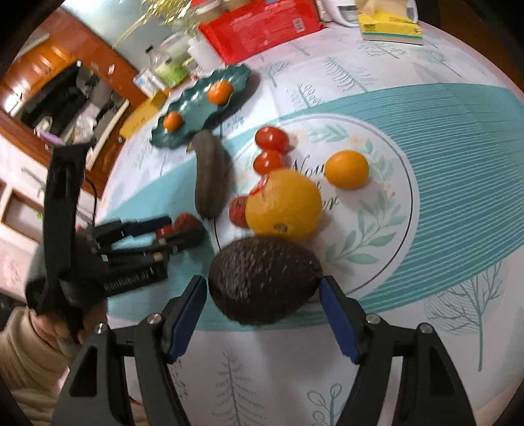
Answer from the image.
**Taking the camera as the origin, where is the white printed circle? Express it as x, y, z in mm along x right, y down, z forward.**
(79, 3, 138)

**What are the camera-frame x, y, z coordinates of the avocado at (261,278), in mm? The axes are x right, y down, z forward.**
(-1, 28, 103)

